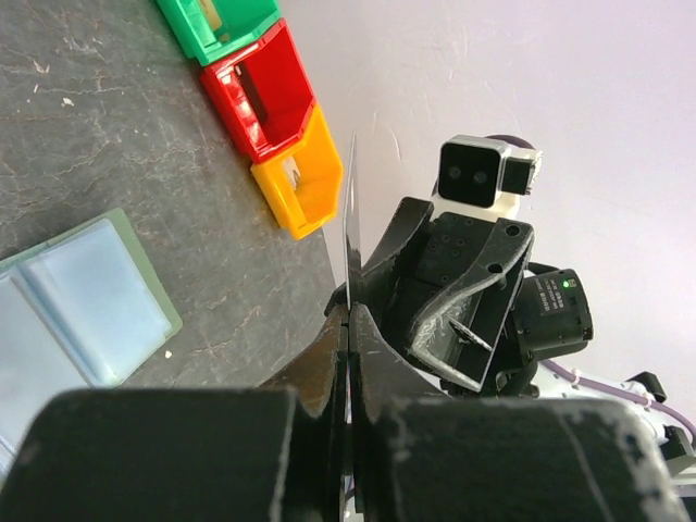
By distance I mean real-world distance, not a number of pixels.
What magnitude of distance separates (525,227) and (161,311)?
0.277 metres

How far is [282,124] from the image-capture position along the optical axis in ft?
1.915

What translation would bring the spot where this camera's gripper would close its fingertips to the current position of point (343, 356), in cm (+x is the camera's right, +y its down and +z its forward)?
(-0.1, 0.2, -4.9)

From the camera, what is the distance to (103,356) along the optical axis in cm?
27.4

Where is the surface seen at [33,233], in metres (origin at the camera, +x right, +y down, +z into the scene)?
(-0.198, -0.018, 0.259)

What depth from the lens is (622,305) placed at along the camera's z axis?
2.415 feet

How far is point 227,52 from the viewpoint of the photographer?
45.7 centimetres

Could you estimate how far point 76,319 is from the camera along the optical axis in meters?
0.261

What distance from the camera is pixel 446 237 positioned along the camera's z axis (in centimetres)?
26.2

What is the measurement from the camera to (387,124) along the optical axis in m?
0.783

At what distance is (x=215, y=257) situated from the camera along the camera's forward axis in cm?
44.2

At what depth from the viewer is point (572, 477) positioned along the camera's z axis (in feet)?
0.098

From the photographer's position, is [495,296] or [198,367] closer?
[495,296]

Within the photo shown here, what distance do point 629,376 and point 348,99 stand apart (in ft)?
2.315

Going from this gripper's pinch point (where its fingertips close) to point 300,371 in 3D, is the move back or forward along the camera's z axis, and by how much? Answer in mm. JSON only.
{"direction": "back", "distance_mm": 60}

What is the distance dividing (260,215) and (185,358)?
243 mm

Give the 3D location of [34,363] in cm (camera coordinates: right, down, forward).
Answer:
(-17.6, 5.6, 23.2)

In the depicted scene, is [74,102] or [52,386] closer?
[52,386]

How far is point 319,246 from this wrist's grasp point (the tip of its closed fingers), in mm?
610

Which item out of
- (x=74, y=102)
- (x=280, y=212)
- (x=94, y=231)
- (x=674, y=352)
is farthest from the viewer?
(x=674, y=352)

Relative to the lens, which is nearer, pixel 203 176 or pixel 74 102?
pixel 74 102

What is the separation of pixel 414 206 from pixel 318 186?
42.6cm

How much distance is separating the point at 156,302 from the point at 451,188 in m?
0.241

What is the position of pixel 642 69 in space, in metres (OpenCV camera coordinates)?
(0.459, -0.308, 0.672)

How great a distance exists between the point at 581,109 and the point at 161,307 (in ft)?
2.320

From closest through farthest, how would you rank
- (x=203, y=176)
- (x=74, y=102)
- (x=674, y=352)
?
(x=74, y=102) → (x=203, y=176) → (x=674, y=352)

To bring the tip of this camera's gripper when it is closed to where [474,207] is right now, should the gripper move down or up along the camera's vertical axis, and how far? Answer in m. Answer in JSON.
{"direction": "up", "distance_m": 0.058}
